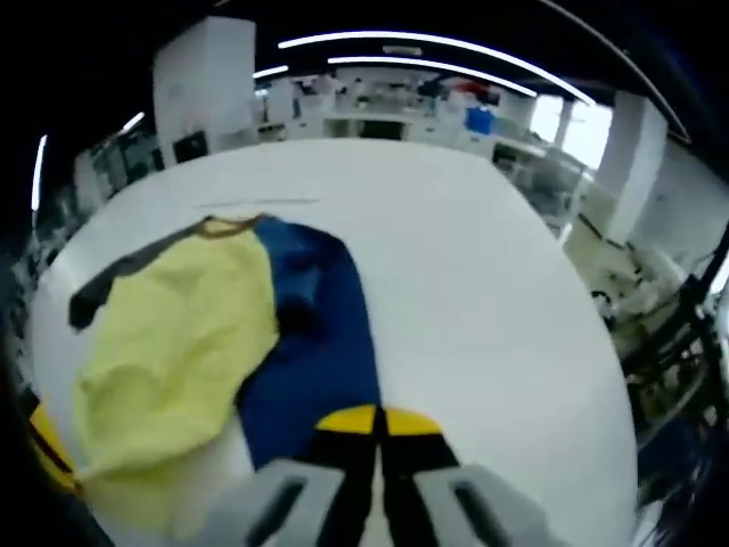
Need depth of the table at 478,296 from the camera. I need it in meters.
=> About 0.233 metres.
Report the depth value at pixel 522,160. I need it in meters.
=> About 2.189 metres.
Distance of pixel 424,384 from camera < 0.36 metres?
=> Yep.
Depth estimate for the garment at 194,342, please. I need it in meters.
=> About 0.165 metres.
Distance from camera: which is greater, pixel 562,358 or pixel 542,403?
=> Pixel 562,358.
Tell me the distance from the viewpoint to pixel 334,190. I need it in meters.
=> About 0.404 metres.
